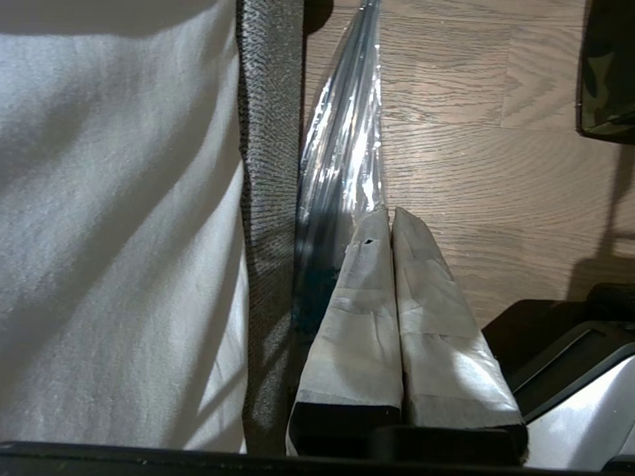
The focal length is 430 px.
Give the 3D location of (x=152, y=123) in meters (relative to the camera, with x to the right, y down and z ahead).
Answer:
(-0.056, -0.039, 0.151)

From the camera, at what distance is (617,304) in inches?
20.94

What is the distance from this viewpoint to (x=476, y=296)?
1.935ft

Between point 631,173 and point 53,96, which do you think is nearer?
point 53,96

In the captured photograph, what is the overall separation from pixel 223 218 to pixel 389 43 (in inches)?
17.20

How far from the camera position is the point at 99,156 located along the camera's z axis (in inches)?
4.86

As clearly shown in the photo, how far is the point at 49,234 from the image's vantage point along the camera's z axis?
10.7 cm

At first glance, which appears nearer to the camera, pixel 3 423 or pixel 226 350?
pixel 3 423

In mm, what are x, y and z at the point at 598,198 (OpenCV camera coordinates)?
(383, -55, 556)

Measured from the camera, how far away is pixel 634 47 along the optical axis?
44.7 centimetres

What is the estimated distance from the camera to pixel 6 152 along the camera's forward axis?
9.3 cm

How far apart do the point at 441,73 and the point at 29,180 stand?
0.55 meters

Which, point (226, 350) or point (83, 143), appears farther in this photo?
point (226, 350)

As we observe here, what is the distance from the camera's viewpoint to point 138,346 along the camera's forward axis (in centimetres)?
15.6

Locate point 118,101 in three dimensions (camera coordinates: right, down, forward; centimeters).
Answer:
(-5.8, -4.0, 13.1)

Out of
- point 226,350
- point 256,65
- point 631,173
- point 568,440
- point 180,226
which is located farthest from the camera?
point 631,173

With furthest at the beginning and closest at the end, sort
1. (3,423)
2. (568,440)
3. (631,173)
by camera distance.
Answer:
(631,173) → (568,440) → (3,423)

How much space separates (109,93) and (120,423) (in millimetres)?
102

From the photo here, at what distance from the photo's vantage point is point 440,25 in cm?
55.1

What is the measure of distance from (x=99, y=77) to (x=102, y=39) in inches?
0.42

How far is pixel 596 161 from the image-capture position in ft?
1.81

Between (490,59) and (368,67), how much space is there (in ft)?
0.53

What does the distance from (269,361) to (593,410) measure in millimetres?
292
